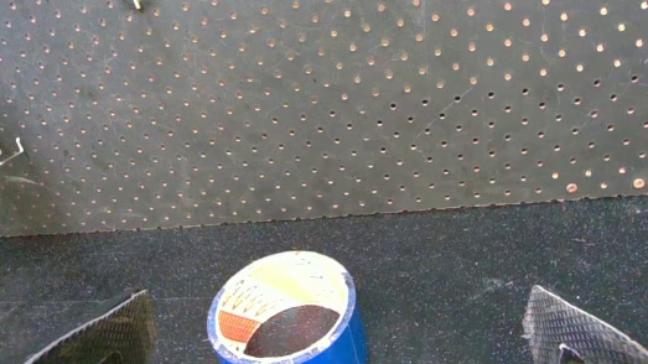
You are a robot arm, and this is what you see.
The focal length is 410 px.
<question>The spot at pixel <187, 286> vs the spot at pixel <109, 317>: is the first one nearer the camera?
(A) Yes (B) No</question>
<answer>(B)</answer>
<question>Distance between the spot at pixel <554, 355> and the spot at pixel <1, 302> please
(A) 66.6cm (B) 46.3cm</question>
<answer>(B)</answer>
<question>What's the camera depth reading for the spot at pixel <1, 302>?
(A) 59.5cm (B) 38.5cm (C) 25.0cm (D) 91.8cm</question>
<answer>(B)</answer>
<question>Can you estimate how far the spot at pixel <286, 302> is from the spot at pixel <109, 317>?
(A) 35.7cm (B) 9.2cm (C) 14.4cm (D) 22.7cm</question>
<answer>(D)</answer>
